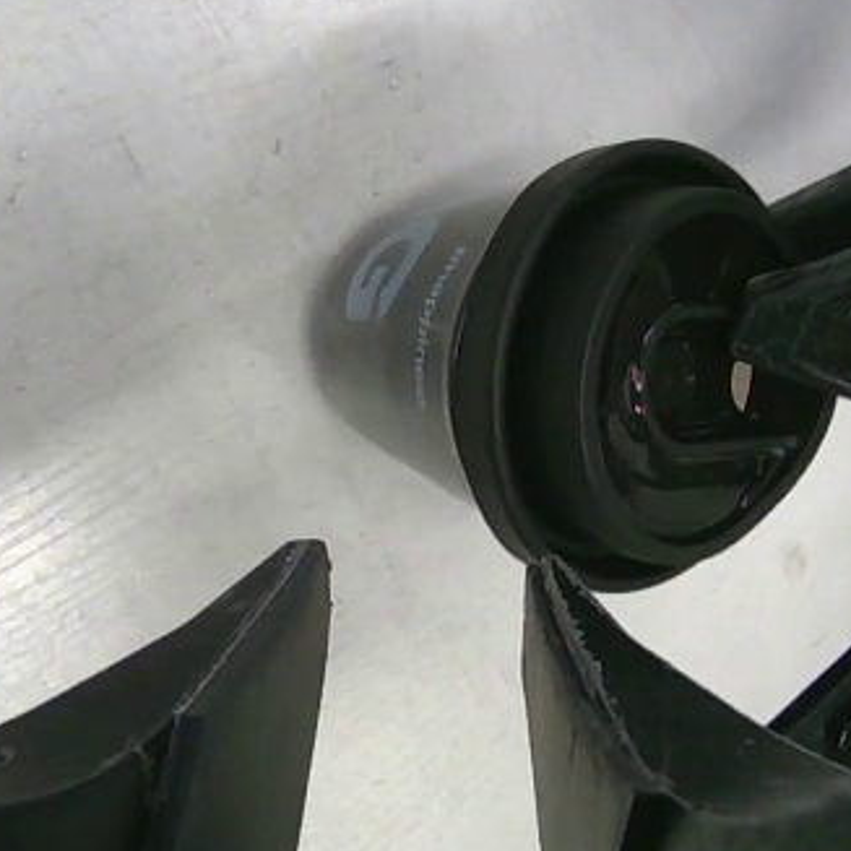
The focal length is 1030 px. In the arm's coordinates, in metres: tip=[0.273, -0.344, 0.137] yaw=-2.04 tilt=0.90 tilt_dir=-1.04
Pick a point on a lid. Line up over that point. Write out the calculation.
Lid: pixel (555, 407)
Spot straight below the gripper: (166, 454)
Offset right in the image ≈ 0.037 m
Offset up in the image ≈ 0.021 m
Image right, in the arm's axes = (cos(yaw), sin(yaw)) = (cos(-2.04), sin(-2.04)) = (-0.452, -0.892)
Image up, in the arm's axes = (-sin(yaw), cos(yaw)) = (0.892, -0.452)
Move = offset right × image right + offset up × image up = 0.037 × (-0.452, -0.892) + 0.021 × (0.892, -0.452) = (0.002, -0.042) m
Goal = tip + move = (0.273, -0.344) + (0.002, -0.042) = (0.275, -0.386) m
Distance to move = √(0.002² + (-0.042)²) = 0.042 m
Lined up already (within 0.02 m)? 0.042 ≥ 0.02, so no
